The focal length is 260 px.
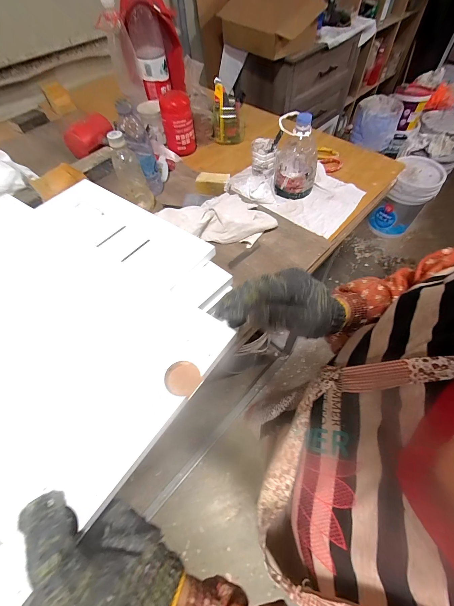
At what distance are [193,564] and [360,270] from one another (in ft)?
5.440

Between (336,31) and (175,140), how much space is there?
140.5cm

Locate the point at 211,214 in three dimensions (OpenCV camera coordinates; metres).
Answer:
(-0.031, -0.186, 0.576)

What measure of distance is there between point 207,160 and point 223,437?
1.083m

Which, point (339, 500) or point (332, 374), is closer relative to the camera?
point (339, 500)

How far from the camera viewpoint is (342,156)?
2.584 feet

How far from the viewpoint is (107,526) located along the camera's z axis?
209mm

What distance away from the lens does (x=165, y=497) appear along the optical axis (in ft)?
3.261

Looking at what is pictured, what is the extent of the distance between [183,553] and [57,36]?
2.131m

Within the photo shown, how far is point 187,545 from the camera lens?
3.025ft

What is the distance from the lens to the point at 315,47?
1.356m

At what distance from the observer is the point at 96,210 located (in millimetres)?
415

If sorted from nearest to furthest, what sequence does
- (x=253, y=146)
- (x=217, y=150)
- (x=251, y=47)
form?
(x=253, y=146) < (x=217, y=150) < (x=251, y=47)

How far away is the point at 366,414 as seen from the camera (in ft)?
0.674

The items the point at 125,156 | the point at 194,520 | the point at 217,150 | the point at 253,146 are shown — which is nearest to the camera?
the point at 125,156

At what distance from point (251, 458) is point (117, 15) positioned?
1.528m

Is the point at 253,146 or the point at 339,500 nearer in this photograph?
the point at 339,500

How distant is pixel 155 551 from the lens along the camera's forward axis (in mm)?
193

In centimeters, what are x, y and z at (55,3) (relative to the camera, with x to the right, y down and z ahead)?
(-65.0, -113.3, 109.7)

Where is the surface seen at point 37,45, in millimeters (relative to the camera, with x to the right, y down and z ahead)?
(-814, -1107, 1236)

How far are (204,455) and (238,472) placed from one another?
0.528ft

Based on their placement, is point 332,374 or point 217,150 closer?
point 332,374

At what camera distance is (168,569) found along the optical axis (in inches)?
7.38
